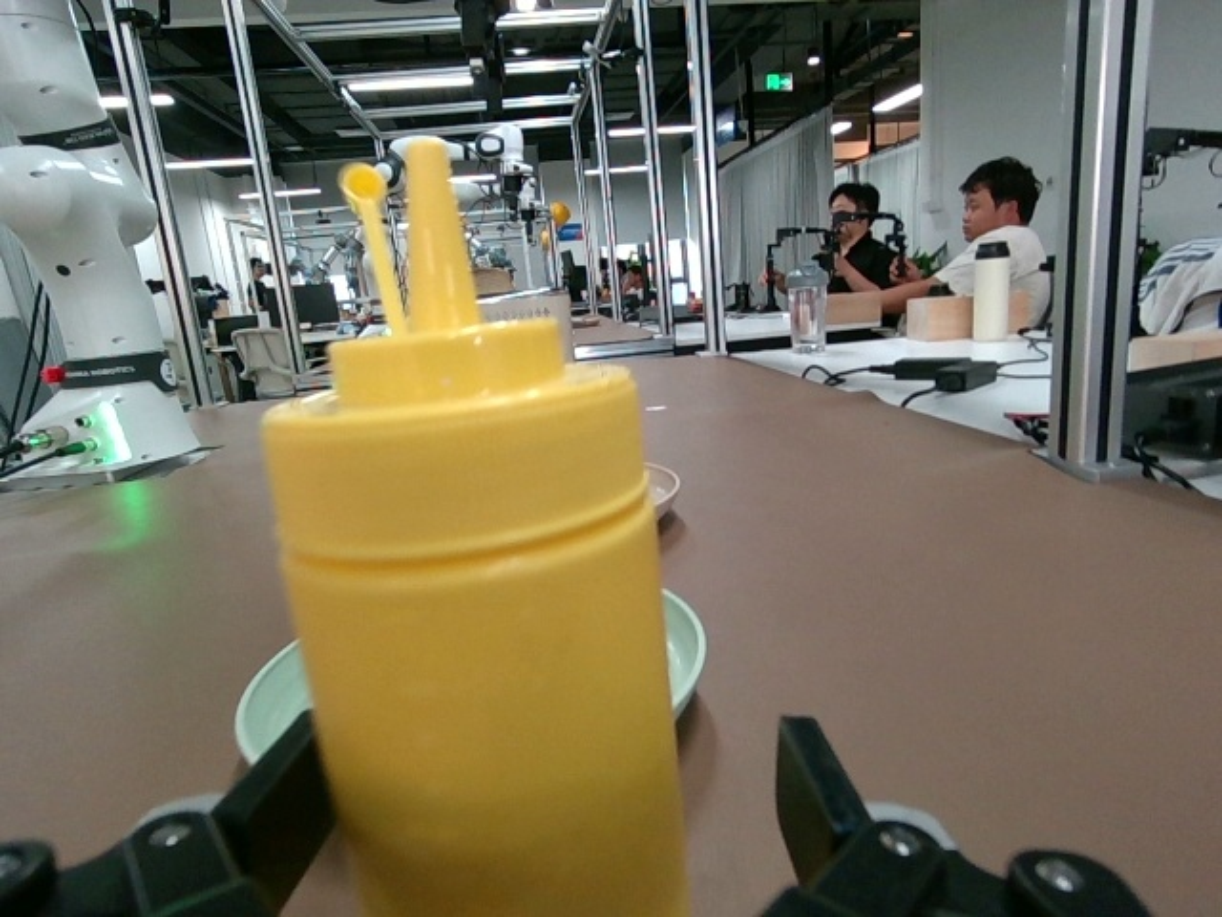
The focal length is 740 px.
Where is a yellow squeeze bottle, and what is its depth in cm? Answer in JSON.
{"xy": [468, 539], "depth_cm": 9.4}
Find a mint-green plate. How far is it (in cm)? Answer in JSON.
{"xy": [273, 702], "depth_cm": 31.4}
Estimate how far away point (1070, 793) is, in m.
0.248
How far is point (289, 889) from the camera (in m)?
0.125
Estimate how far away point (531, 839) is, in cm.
10.5
